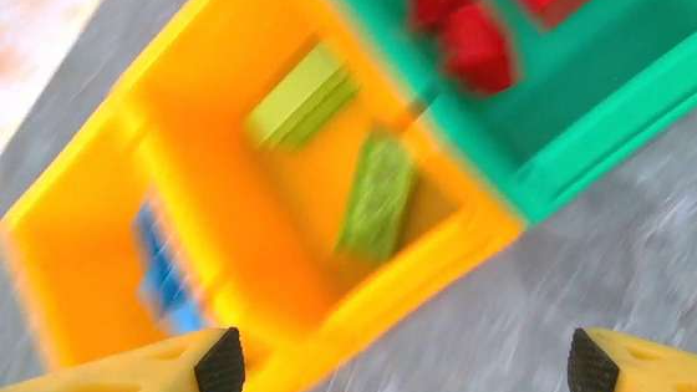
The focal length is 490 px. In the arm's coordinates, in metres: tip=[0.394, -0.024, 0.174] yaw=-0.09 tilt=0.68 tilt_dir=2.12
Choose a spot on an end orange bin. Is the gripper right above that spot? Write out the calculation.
End orange bin: pixel (62, 247)
Going straight down, the gripper lands at: (546, 263)
Gap right in the image: about -0.274 m
Gap up in the image: about 0.002 m
Image right, in the arm's axes = (cos(yaw), sin(yaw)) = (cos(-0.09), sin(-0.09)) = (0.996, -0.090)
Image up, in the arm's axes = (-sin(yaw), cos(yaw)) = (0.090, 0.996)
Move = gap right * image right + gap up * image up = -0.274 * (0.996, -0.090) + 0.002 * (0.090, 0.996) = (-0.273, 0.027) m
Goal = tip + move = (0.394, -0.024) + (-0.273, 0.027) = (0.121, 0.003) m
Length of the move = sqrt((-0.273)^2 + 0.027^2) = 0.274 m
Lined up (within 0.02 m)? 0.274 >= 0.02, so no
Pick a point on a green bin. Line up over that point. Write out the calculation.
Green bin: pixel (647, 85)
Going straight down, the gripper lands at: (546, 263)
Gap right in the image: about 0.046 m
Gap up in the image: about 0.073 m
Image right, in the arm's axes = (cos(yaw), sin(yaw)) = (cos(-0.09), sin(-0.09)) = (0.996, -0.090)
Image up, in the arm's axes = (-sin(yaw), cos(yaw)) = (0.090, 0.996)
Move = gap right * image right + gap up * image up = 0.046 * (0.996, -0.090) + 0.073 * (0.090, 0.996) = (0.052, 0.069) m
Goal = tip + move = (0.394, -0.024) + (0.052, 0.069) = (0.446, 0.045) m
Length of the move = sqrt(0.052^2 + 0.069^2) = 0.086 m
Lined up already (within 0.02 m)? 0.086 >= 0.02, so no
